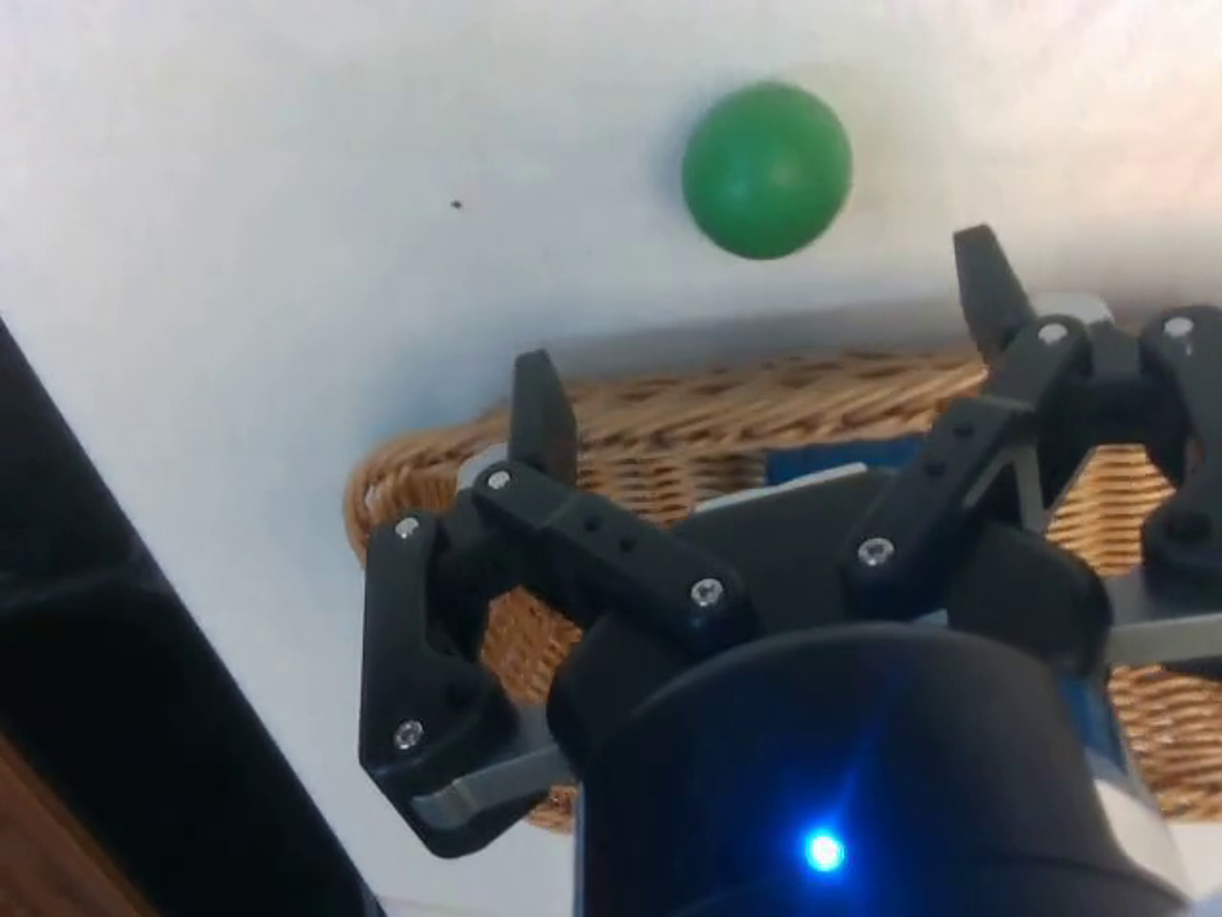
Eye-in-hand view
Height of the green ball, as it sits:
4 cm
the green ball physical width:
4 cm
